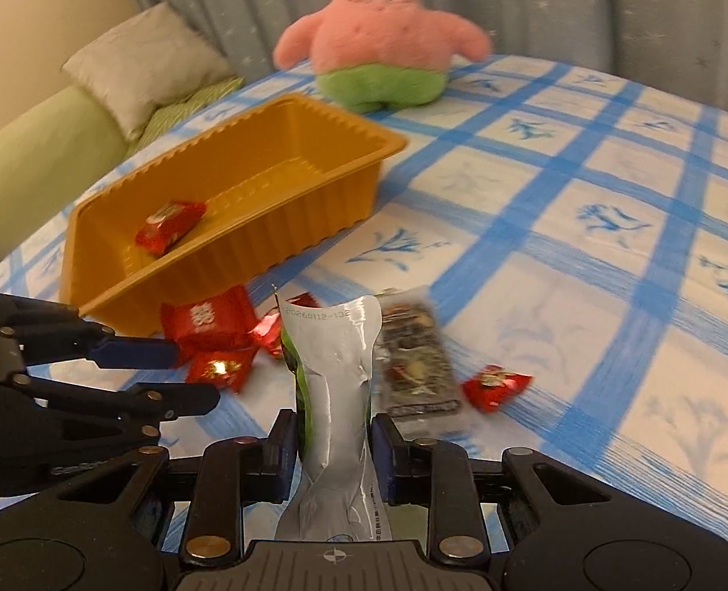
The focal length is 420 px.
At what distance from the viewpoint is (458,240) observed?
0.305m

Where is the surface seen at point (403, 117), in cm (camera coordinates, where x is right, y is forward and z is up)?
(4.8, 47.1, 20.7)

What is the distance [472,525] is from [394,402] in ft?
0.459

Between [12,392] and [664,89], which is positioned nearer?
[12,392]

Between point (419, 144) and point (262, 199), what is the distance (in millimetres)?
165

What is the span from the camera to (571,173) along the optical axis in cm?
33.7

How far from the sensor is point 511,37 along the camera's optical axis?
0.649m

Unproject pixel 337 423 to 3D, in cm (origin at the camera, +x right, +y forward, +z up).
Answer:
(-0.8, 13.0, -4.0)

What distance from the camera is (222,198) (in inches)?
16.70

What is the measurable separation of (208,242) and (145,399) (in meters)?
0.117

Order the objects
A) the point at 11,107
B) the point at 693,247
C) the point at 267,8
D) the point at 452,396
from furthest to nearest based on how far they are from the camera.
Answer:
1. the point at 11,107
2. the point at 267,8
3. the point at 693,247
4. the point at 452,396

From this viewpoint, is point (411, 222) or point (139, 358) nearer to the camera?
point (139, 358)

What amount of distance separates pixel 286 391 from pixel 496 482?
175 mm

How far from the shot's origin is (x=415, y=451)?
0.098 m

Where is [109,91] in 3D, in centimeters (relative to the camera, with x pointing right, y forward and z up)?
(-75.8, 104.3, 64.0)

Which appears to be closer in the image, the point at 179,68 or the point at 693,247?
the point at 693,247

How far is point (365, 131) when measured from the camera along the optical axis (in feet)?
1.069

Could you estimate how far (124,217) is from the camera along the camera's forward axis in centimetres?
39.1

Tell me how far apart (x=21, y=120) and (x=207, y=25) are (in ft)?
2.288

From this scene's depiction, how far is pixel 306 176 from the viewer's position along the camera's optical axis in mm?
418

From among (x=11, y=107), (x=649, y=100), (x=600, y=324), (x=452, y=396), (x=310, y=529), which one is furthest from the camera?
(x=11, y=107)

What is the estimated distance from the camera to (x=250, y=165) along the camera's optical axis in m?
0.435

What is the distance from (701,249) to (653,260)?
1.97 inches
